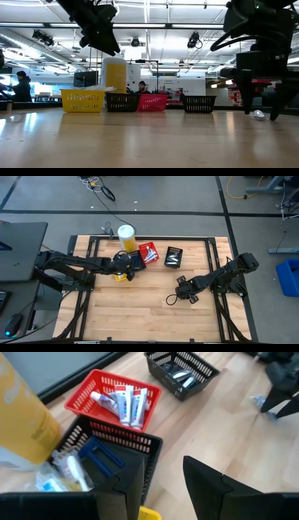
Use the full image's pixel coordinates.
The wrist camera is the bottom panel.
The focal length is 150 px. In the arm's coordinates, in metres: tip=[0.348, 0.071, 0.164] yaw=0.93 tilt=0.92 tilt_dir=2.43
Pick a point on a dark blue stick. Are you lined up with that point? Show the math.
Dark blue stick: pixel (109, 453)
Going straight down, the gripper lands at: (147, 503)
Gap right in the picture ≈ -0.073 m
Gap up in the picture ≈ 0.083 m
Picture right, in the arm's axes = (cos(yaw), sin(yaw)) = (cos(0.93), sin(0.93)) = (0.598, 0.802)
Picture up, in the arm's axes = (-sin(yaw), cos(yaw)) = (-0.802, 0.598)
Move = gap right · picture right + gap up · picture up = -0.073 · (0.598, 0.802) + 0.083 · (-0.802, 0.598) = (-0.110, -0.009) m
New position = tip + move = (0.348, 0.071) + (-0.110, -0.009) = (0.238, 0.062) m
Length of the move = √((-0.110)² + (-0.009)²) = 0.110 m
Lined up (within 0.02 m)? 0.110 ≥ 0.02, so no
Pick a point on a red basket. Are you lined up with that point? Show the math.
Red basket: pixel (80, 398)
Going straight down, the gripper lands at: (147, 503)
Gap right in the picture ≈ -0.139 m
Gap up in the picture ≈ 0.182 m
Picture right, in the arm's axes = (cos(yaw), sin(yaw)) = (cos(0.93), sin(0.93)) = (0.598, 0.802)
Picture up, in the arm's axes = (-sin(yaw), cos(yaw)) = (-0.802, 0.598)
Move = gap right · picture right + gap up · picture up = -0.139 · (0.598, 0.802) + 0.182 · (-0.802, 0.598) = (-0.229, -0.003) m
New position = tip + move = (0.348, 0.071) + (-0.229, -0.003) = (0.119, 0.068) m
Length of the move = √((-0.229)² + (-0.003)²) = 0.229 m
Lined up (within 0.02 m)? 0.229 ≥ 0.02, so no
